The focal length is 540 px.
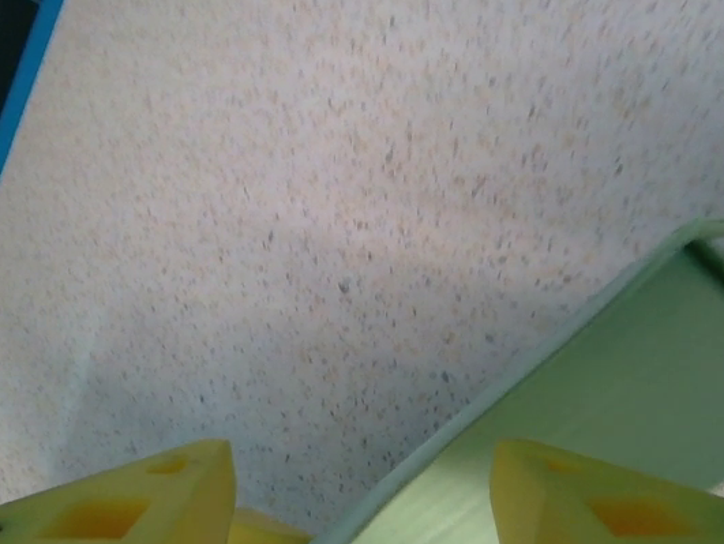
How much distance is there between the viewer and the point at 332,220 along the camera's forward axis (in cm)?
29.4

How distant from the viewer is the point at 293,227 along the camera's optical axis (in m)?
0.308

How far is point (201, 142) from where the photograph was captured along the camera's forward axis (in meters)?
0.372

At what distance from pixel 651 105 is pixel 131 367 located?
336 mm

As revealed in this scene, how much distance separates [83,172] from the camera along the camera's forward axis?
449mm

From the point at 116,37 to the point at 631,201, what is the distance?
455mm

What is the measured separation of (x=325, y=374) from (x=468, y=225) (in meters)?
0.104

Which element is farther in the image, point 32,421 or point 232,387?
point 32,421

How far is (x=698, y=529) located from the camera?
0.205 ft

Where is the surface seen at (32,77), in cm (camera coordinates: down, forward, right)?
(-20.9, 55.9, -35.4)

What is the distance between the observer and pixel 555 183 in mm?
234

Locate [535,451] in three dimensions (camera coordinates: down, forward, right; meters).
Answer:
(0.028, 0.084, 0.027)

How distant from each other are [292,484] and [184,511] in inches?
8.43

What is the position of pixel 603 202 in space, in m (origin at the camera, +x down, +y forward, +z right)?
(-0.029, 0.221, 0.100)

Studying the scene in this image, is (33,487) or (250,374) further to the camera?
(33,487)

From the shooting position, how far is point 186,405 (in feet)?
1.060

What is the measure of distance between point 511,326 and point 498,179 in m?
0.069

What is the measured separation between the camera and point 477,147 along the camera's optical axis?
0.843 ft

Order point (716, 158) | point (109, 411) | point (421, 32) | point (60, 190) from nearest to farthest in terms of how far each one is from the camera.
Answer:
1. point (716, 158)
2. point (421, 32)
3. point (109, 411)
4. point (60, 190)

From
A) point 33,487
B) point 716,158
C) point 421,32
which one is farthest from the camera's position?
point 33,487

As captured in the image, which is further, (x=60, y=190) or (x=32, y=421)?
(x=60, y=190)

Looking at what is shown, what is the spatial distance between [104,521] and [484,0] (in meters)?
0.283

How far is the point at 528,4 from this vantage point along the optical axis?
259 millimetres
